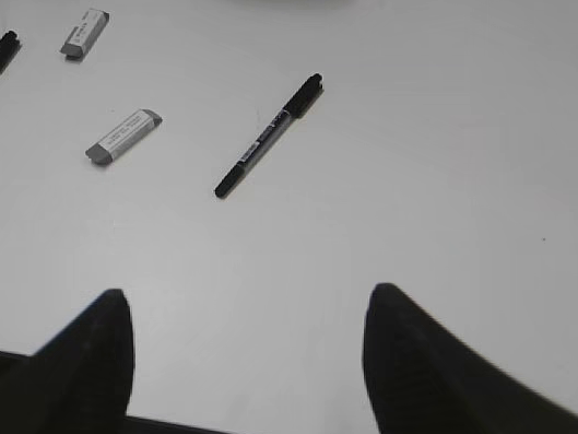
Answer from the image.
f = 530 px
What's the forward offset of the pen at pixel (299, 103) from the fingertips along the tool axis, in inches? 12.7 inches
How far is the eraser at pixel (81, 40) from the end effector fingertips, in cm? 40.6 centimeters
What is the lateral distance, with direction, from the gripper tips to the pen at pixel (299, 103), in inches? Right: 1.7 inches
